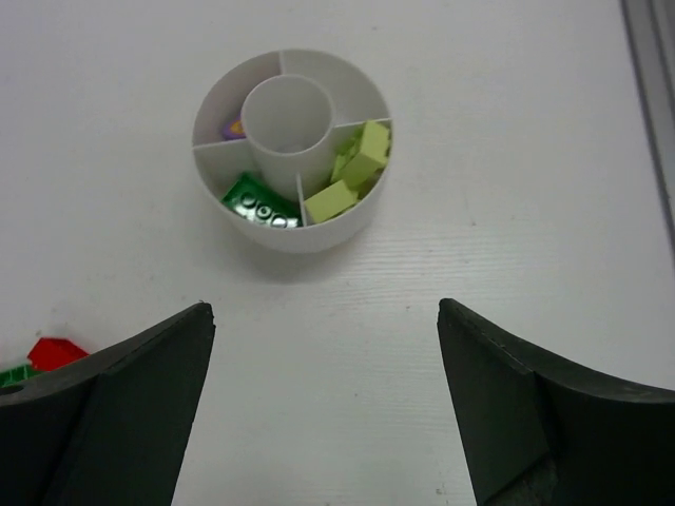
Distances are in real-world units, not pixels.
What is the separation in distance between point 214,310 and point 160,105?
0.216 metres

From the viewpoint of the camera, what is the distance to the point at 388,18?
44.0 centimetres

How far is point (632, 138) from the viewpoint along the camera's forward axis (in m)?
0.405

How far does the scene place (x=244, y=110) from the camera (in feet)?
0.912

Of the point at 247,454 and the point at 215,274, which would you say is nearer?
the point at 247,454

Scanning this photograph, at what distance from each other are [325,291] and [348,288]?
0.068ft

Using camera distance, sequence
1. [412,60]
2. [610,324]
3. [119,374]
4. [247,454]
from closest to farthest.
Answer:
[119,374], [247,454], [610,324], [412,60]

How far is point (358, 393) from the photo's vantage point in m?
0.348

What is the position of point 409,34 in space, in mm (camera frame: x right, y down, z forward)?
(74, -233, 435)

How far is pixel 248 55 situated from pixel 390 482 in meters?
0.424

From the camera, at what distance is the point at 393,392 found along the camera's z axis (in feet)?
1.140

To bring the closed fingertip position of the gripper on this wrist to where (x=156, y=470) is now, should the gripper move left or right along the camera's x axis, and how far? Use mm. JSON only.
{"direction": "left", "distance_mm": 41}

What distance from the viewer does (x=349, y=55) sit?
42.8 centimetres

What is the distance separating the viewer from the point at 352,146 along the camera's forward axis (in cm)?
31.3

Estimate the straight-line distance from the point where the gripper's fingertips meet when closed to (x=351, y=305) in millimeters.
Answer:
218

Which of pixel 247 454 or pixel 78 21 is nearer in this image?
pixel 247 454

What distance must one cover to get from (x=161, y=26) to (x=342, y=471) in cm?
47.2

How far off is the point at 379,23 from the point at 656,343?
0.405 meters

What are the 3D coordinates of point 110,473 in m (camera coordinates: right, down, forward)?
(-0.046, 0.044, 0.083)

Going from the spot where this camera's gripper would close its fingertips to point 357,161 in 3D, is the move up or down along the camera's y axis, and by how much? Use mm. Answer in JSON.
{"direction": "up", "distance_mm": 85}

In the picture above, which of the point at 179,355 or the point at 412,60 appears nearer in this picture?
the point at 179,355

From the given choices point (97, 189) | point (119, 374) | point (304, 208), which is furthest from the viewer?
point (97, 189)

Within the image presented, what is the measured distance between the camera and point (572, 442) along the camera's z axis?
0.064m

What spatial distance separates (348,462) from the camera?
0.335m

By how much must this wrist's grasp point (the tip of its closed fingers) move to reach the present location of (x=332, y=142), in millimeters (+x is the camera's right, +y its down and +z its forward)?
(0, -99, 146)

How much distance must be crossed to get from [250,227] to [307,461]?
19.5cm

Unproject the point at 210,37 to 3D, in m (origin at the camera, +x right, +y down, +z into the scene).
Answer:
(-0.136, -0.231, 0.436)
